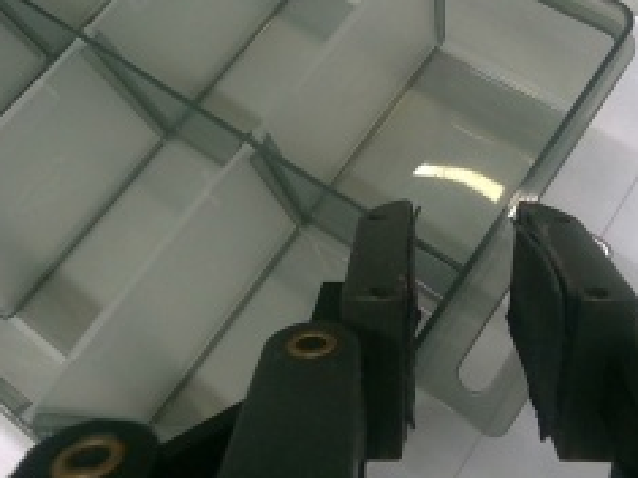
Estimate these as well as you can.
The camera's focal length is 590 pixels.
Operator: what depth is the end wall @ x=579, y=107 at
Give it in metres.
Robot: 0.097 m
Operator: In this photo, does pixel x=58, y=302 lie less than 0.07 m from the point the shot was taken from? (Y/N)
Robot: N
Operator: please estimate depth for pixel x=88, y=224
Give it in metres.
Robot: 0.166 m
